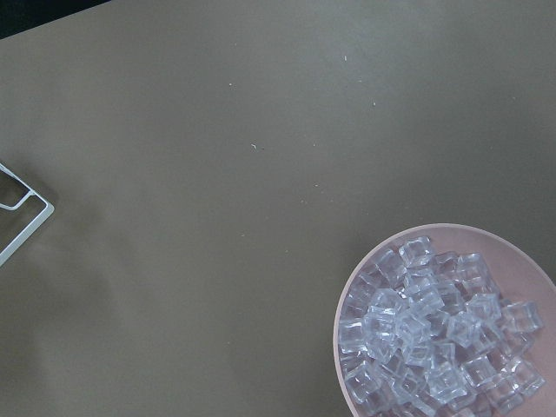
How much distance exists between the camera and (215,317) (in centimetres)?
40.7

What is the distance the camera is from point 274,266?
1.390 ft

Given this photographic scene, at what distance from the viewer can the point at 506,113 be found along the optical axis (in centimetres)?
48.7

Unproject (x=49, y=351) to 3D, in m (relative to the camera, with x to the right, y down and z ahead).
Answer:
(-0.223, 0.137, 0.391)

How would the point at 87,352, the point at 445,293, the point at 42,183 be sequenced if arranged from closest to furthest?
the point at 445,293
the point at 87,352
the point at 42,183

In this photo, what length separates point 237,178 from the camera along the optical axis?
44.9 cm

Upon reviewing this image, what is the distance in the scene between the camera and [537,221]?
17.67 inches

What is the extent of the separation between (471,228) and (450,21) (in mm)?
320

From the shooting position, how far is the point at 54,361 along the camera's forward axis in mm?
389

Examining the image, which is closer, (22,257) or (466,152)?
(22,257)

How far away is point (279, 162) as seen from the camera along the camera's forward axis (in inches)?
17.97

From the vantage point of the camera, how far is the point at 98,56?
0.484m

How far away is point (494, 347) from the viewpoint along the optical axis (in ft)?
1.175

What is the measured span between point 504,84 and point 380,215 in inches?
9.40

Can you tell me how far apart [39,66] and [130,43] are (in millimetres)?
109

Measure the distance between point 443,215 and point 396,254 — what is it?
11.9 cm

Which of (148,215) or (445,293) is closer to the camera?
(445,293)

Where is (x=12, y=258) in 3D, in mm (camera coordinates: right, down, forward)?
(-273, 49, 414)

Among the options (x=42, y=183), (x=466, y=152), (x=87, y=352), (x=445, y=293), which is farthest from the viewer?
(x=466, y=152)

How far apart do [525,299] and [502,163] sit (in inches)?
6.86

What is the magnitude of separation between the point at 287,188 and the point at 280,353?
17.2 cm

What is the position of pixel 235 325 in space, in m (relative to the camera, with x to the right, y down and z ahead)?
(-0.043, 0.115, 0.406)

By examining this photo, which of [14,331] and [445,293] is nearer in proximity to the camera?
[445,293]
